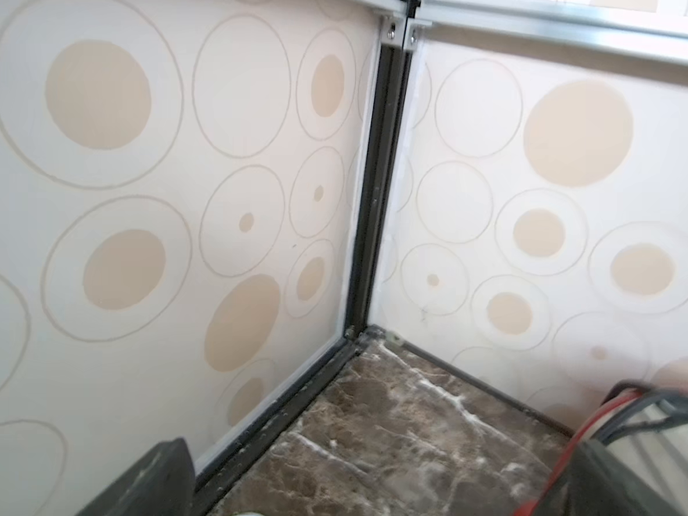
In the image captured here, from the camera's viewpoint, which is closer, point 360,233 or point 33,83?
point 33,83

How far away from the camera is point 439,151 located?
49.2 cm

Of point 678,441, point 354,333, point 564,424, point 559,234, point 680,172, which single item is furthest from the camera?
point 354,333

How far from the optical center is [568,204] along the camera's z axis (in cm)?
42.5

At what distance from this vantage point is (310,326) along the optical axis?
1.859 feet

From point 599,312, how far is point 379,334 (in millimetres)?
305

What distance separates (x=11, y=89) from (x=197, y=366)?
263 millimetres

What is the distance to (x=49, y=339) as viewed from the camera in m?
0.27

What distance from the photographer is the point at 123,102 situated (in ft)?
0.82

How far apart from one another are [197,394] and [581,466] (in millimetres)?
392

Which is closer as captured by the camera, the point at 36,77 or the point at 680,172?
the point at 36,77

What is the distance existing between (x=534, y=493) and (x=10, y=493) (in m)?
0.45

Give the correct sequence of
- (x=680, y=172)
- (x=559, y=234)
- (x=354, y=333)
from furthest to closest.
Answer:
(x=354, y=333)
(x=559, y=234)
(x=680, y=172)

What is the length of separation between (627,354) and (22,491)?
1.912 feet

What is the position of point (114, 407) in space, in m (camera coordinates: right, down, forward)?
(-0.183, 0.112, 0.335)

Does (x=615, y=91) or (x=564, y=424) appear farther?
(x=564, y=424)

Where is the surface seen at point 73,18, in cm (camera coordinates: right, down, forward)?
(-14.1, -11.8, 21.4)

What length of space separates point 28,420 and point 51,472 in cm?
5.4

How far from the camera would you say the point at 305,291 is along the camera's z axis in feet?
1.71

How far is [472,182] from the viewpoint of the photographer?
18.87 inches

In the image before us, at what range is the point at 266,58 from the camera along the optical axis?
0.33 m

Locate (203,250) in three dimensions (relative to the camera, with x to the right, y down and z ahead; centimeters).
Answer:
(-12.0, -0.7, 35.0)

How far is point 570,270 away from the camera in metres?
0.45
